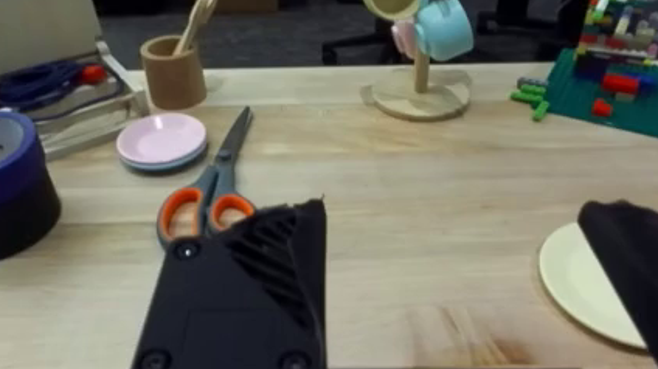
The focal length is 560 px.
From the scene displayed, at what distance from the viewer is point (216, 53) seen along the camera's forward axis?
2.737 metres

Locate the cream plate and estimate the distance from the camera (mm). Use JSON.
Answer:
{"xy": [587, 281], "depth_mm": 392}

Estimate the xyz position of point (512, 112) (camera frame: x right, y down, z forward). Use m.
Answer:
(0.187, -0.074, 0.575)

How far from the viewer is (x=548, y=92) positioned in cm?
59.7

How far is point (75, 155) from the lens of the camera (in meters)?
0.521

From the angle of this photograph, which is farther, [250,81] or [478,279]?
[250,81]

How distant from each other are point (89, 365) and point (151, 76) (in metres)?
0.319

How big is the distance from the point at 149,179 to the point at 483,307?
0.296m

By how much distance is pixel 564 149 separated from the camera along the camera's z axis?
52.0cm

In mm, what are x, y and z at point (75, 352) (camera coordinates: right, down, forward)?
(-157, 104, 351)

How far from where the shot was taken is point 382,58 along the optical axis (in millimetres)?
2549

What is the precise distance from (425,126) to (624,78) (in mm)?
209

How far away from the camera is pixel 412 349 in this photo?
350mm

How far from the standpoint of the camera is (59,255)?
0.419 meters

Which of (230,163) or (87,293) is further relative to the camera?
(230,163)

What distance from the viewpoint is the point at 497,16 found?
2.535 meters

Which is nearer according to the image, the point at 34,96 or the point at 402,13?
the point at 402,13

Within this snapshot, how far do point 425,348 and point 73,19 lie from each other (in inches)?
18.80
